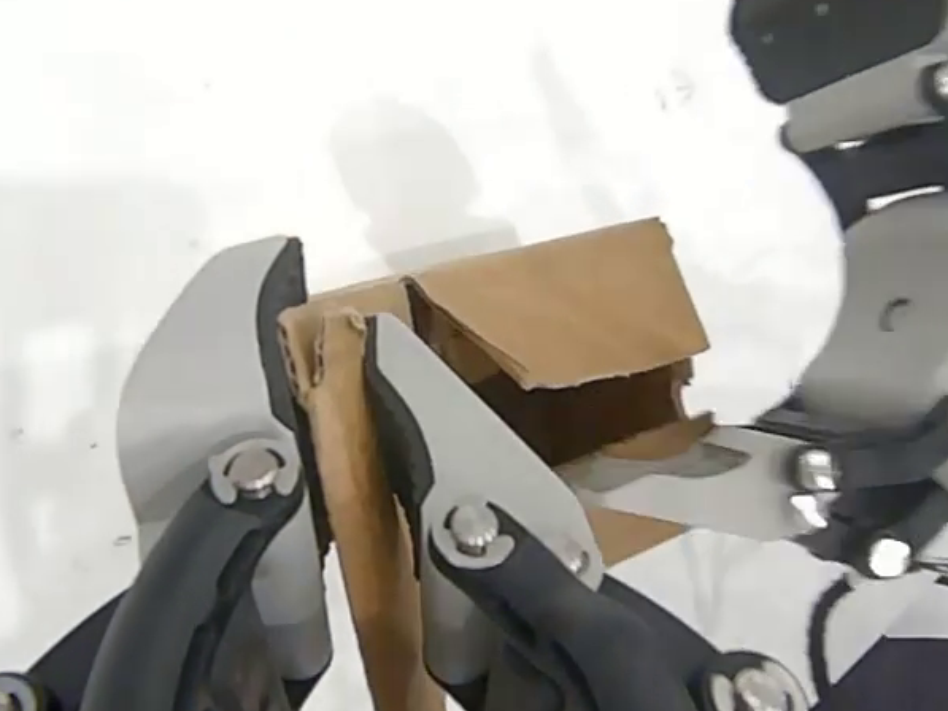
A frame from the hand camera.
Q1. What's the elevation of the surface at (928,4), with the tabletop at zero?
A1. It's 14.5 centimetres up.

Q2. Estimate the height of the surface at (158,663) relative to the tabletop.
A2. Its height is 15.4 centimetres.

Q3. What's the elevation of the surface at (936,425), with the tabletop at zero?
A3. Its height is 14.1 centimetres.

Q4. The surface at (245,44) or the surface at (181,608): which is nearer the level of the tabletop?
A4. It's the surface at (245,44).

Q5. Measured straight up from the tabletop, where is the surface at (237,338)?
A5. It's 12.5 centimetres up.

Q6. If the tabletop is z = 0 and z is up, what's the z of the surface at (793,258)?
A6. Its height is 0.0 centimetres.

